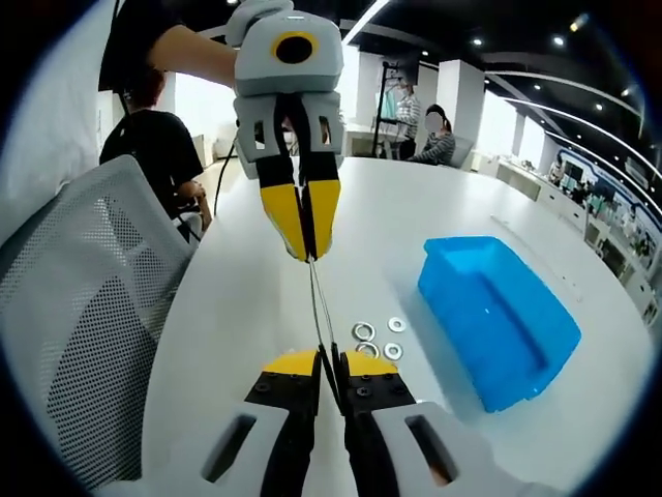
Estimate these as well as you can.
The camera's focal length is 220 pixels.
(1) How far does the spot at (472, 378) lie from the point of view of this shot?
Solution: 125 millimetres.
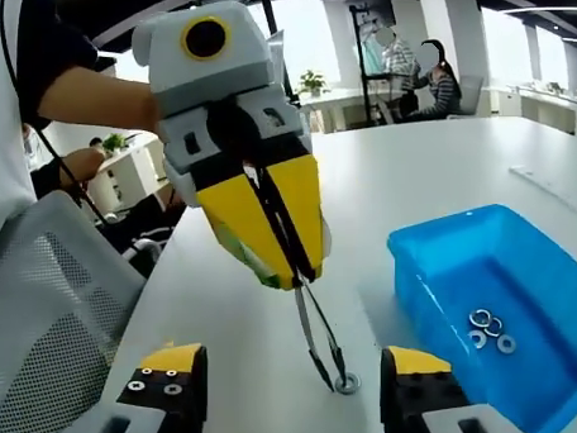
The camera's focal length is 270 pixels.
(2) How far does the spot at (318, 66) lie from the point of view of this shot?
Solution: 3767 millimetres.
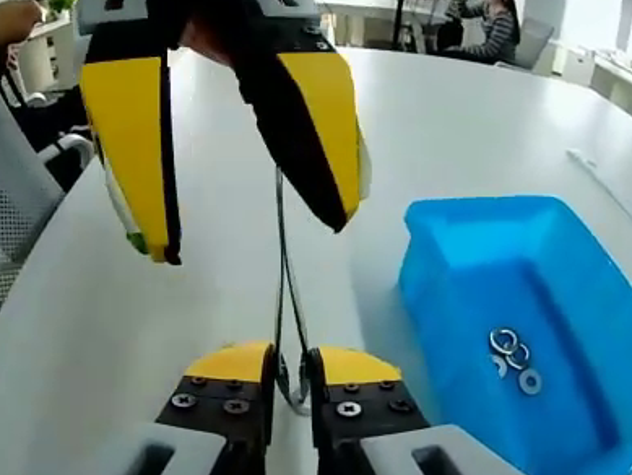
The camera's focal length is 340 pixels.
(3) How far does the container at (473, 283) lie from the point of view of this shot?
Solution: 198 millimetres.
